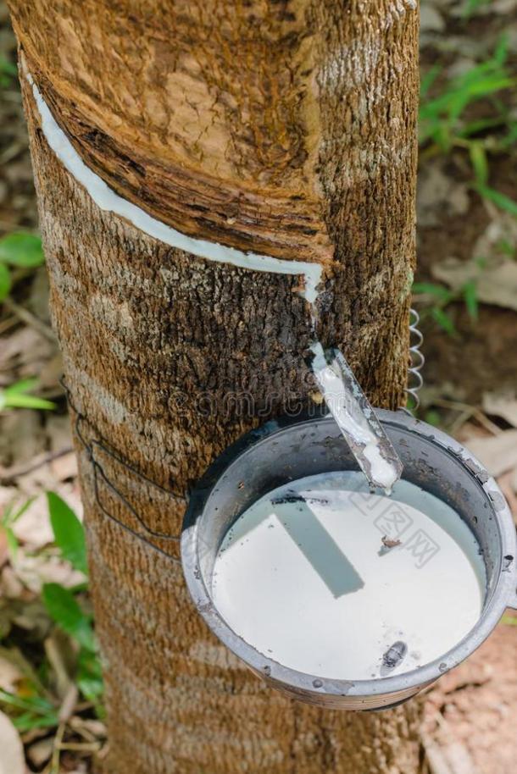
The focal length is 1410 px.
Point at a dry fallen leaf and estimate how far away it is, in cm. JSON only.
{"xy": [439, 196], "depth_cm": 120.3}
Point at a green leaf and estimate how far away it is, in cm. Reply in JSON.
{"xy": [68, 532], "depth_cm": 92.1}
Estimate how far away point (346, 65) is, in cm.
62.6
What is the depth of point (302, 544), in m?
0.702
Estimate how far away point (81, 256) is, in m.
0.680
